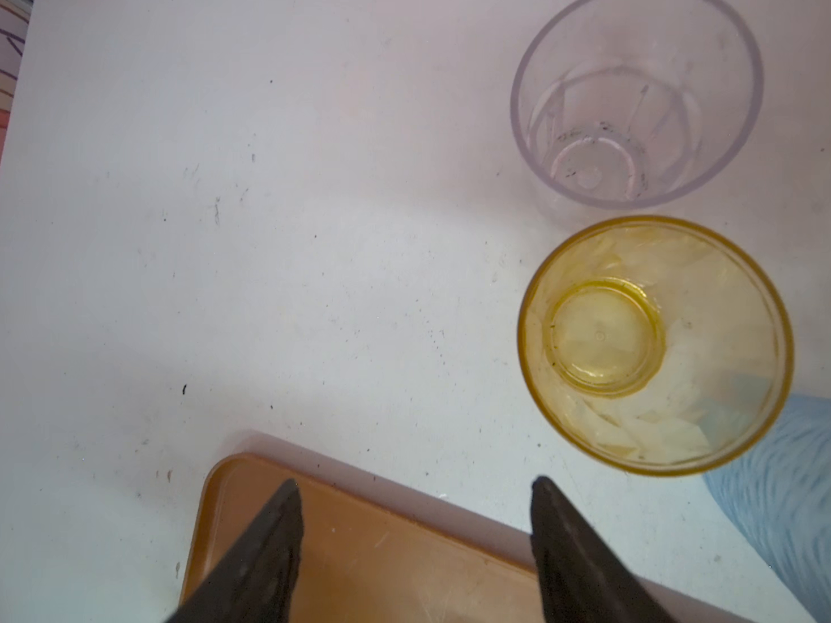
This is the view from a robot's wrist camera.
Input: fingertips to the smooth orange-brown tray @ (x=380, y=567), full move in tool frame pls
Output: 1.6 centimetres left, 16.8 centimetres down, 7.5 centimetres forward
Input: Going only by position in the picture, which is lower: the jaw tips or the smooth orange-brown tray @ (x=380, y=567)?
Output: the smooth orange-brown tray @ (x=380, y=567)
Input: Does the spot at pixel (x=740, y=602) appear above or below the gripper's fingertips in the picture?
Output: below
